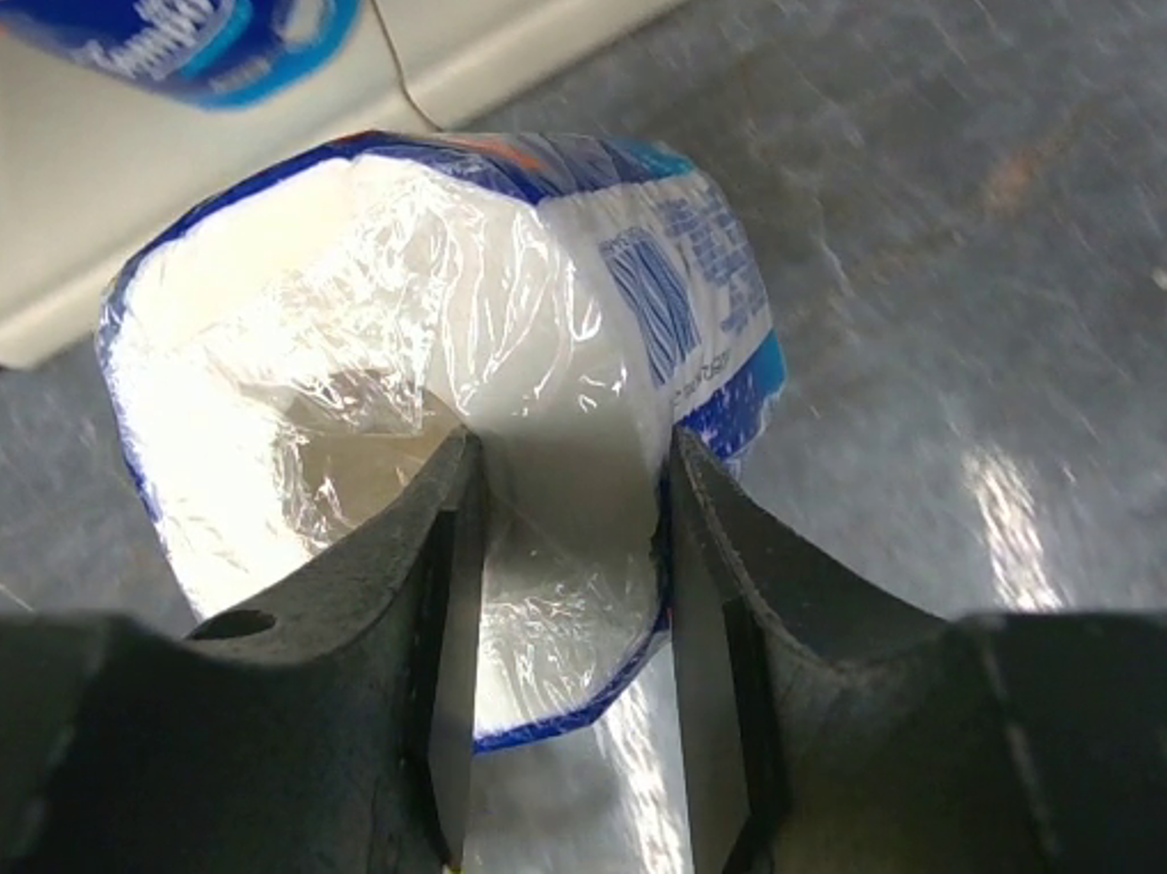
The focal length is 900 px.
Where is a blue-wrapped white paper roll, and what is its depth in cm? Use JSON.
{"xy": [555, 294], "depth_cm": 12.7}
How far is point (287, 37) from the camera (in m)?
0.32
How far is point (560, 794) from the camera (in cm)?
32.6
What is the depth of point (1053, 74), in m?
0.29
